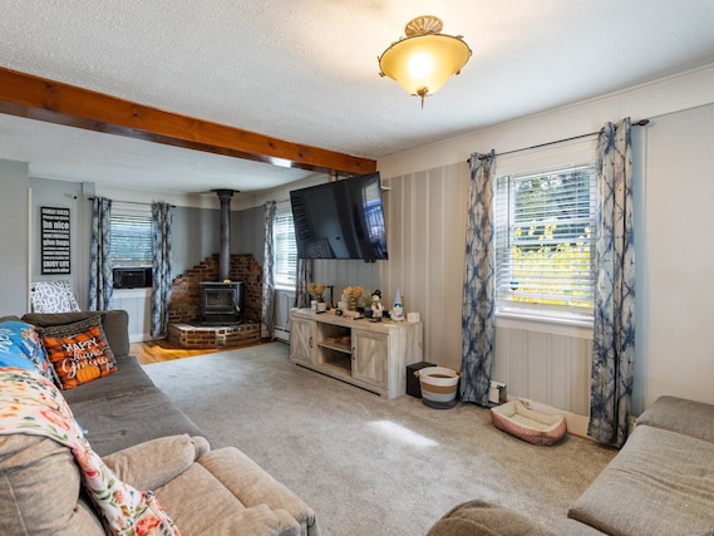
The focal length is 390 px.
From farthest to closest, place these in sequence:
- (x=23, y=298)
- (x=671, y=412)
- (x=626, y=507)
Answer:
1. (x=23, y=298)
2. (x=671, y=412)
3. (x=626, y=507)

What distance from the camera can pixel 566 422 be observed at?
2876mm

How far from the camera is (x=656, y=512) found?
1.37 meters

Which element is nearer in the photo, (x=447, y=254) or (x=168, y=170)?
(x=447, y=254)

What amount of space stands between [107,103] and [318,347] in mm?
2962

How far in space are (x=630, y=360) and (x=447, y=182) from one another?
2.01 m

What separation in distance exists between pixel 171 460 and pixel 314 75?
2.14m

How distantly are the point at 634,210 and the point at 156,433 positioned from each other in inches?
123

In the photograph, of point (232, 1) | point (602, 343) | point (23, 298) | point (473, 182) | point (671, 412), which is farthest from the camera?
point (23, 298)

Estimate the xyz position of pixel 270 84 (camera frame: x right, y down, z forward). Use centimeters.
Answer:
(-56, -117, 247)

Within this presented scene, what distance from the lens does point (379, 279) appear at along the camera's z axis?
437 cm

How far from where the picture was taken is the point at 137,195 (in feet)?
19.5

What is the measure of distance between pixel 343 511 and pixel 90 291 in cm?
499

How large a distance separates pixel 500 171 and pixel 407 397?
216 cm

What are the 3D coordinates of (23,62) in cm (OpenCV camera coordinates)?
(-190, -117, 215)

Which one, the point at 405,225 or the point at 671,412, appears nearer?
the point at 671,412

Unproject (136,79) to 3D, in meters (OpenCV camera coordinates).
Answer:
(-1.37, -1.17, 2.37)

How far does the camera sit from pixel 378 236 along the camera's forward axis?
3.86 meters

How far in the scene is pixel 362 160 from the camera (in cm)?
430

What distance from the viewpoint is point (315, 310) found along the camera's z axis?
4.56 metres

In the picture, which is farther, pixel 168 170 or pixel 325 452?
pixel 168 170

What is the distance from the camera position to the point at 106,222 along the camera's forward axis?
5443 mm

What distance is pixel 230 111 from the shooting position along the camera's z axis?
9.50ft
